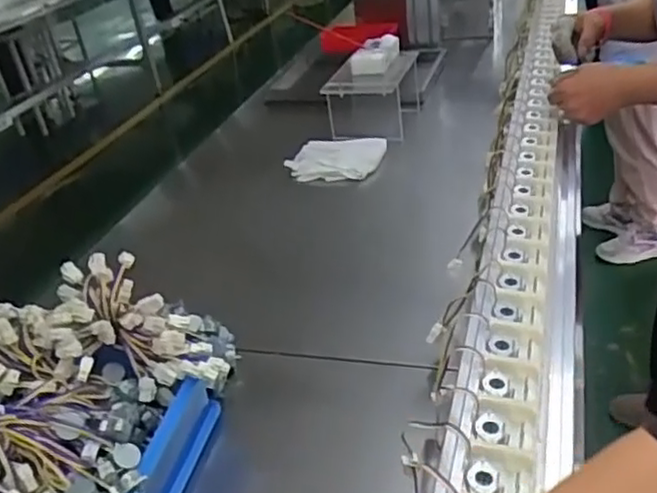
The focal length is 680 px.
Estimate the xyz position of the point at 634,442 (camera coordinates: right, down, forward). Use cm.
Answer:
(17.4, 11.1, 37.8)

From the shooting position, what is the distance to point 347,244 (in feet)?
5.566

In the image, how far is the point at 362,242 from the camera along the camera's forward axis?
5.503ft

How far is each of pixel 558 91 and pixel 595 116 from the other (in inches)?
2.60

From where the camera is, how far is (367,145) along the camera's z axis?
137.3 cm

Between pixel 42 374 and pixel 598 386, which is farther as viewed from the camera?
pixel 598 386

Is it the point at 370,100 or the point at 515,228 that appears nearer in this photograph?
the point at 515,228

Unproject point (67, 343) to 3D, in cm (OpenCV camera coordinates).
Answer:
(-26.0, 9.7, 68.4)

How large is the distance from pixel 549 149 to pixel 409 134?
522mm

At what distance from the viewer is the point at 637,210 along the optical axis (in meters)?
2.214

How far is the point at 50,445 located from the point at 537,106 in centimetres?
85.9

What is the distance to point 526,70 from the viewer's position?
4.005 feet

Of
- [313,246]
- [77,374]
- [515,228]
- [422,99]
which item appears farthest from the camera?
[313,246]

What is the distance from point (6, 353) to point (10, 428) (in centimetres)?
10.3

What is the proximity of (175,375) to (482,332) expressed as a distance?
1.044 ft

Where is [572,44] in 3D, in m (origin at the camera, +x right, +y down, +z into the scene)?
(0.409, -0.338, 1.120)

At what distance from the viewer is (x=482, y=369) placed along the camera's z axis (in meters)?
0.594

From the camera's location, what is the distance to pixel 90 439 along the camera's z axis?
0.616 meters

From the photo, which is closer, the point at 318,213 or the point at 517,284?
the point at 517,284

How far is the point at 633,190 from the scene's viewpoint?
230.9 cm

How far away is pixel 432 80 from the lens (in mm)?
1622

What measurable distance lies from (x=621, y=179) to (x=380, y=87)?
133.1cm

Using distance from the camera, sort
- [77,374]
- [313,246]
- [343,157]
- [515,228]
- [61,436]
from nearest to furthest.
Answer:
[61,436]
[77,374]
[515,228]
[343,157]
[313,246]
